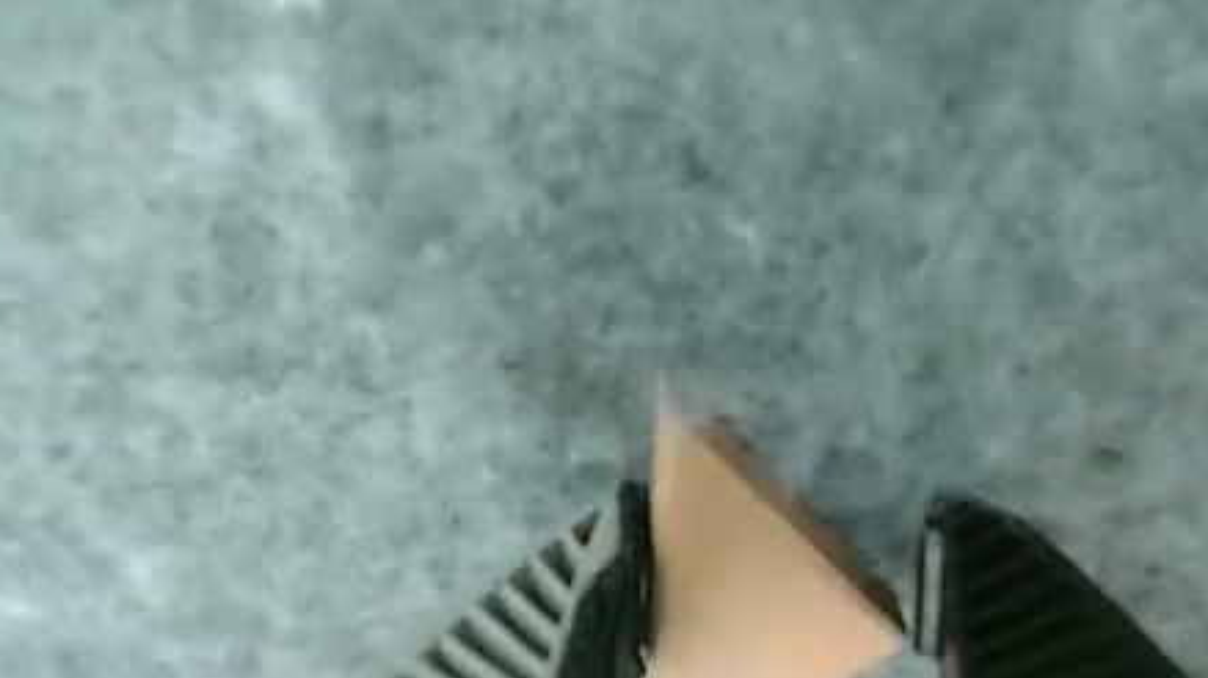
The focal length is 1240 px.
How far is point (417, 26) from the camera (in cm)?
9.9
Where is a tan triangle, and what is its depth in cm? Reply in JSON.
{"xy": [740, 646], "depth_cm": 12.0}
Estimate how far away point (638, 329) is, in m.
0.111
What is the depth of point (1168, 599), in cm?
12.5
